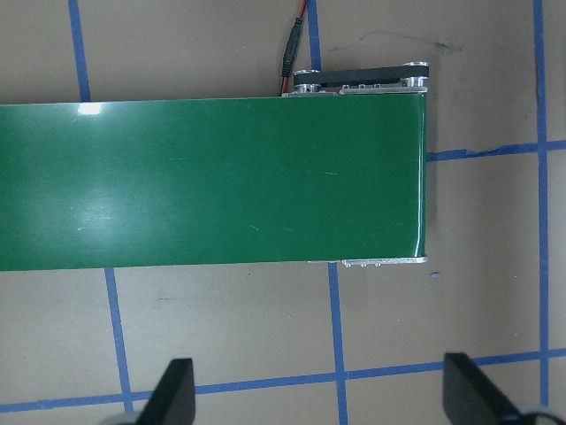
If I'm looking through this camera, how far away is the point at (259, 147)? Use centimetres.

The camera is 36.6 centimetres from the point at (259, 147).

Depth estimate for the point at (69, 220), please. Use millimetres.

The depth is 369 millimetres.

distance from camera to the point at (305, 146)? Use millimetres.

That's 367 millimetres.

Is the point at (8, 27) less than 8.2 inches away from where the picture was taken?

no

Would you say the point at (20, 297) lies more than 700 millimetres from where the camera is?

no

